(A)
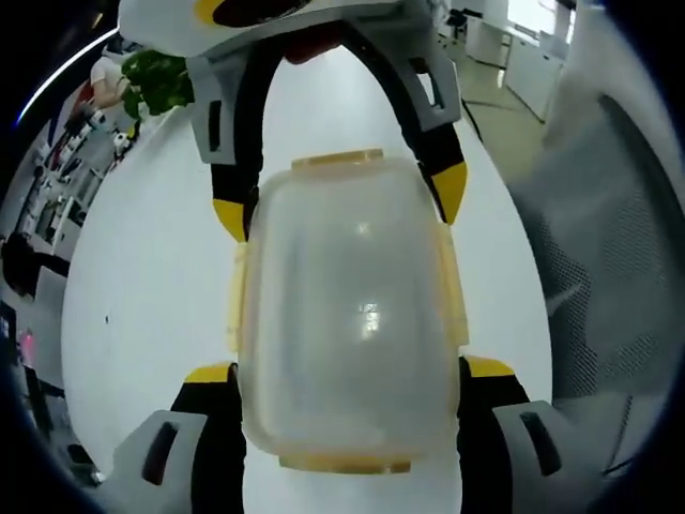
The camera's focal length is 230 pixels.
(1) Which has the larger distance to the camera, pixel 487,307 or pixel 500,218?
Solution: The more distant is pixel 500,218.
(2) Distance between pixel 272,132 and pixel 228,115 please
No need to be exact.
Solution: The distance is about 25 cm.
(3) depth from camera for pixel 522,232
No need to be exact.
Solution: Somewhere near 18 cm.
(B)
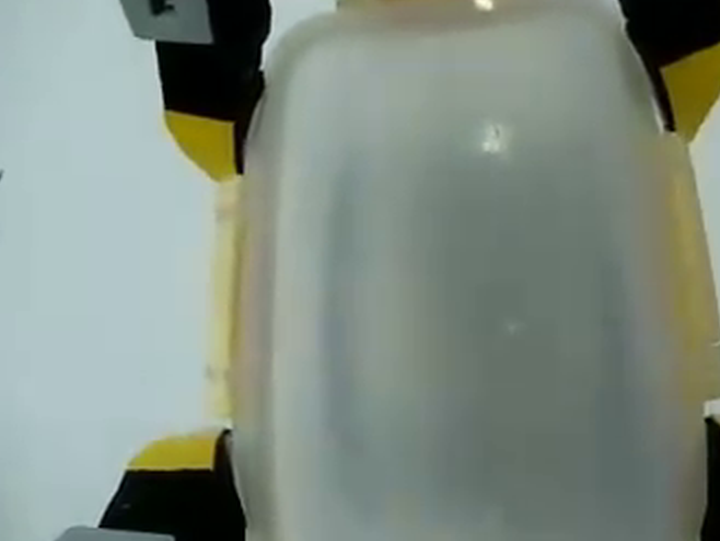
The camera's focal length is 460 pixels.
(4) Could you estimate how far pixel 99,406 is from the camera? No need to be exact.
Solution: It's roughly 22 cm from the lens.
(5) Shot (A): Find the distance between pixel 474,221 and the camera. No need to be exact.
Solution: About 19 cm.
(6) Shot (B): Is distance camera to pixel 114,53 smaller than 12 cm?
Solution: no
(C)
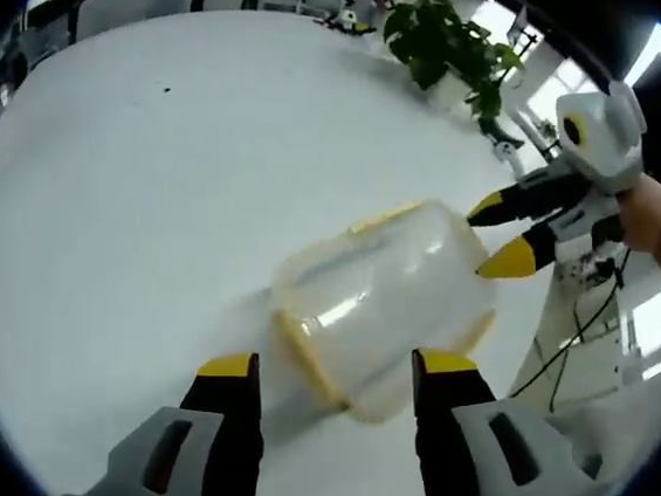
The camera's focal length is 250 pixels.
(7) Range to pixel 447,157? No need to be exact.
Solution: It's about 41 cm away.
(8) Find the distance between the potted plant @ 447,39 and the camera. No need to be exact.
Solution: I'd say 33 cm.
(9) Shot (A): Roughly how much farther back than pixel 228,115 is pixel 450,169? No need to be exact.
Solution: 3 cm more distance.
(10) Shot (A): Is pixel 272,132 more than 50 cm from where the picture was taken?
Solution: no
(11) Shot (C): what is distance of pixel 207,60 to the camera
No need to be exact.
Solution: Estimated at 31 cm.
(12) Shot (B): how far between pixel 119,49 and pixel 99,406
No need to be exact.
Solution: 24 cm or so.
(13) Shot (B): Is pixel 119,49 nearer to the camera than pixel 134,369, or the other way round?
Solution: Pixel 134,369, I think.
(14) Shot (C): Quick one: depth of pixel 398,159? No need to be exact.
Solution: Estimated at 34 cm.
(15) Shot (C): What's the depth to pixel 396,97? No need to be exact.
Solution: Close to 46 cm.
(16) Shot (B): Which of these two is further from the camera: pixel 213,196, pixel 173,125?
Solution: It's pixel 213,196.
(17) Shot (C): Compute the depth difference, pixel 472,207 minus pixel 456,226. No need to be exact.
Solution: 15 cm more distance.
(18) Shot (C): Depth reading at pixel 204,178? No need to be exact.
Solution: About 21 cm from the camera.
